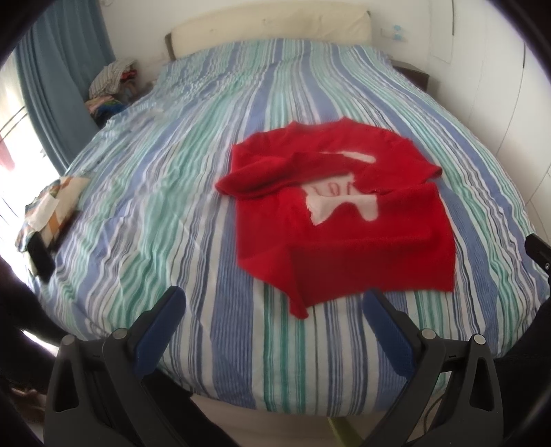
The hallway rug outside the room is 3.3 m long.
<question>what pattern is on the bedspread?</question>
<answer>It has wavy stripes in blue, green, white and purple-grey.</answer>
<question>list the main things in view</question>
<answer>bed, red garment, curtain, headboard, gripper fingers</answer>
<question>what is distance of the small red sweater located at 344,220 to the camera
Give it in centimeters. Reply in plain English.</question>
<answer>The distance from the camera to the small red sweater located at 344,220 is 30.5 cm.</answer>
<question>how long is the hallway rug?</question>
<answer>3.3 m</answer>
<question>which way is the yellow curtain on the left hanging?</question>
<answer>The curtain on the left is blue-grey, not yellow, and it hangs down vertically.</answer>
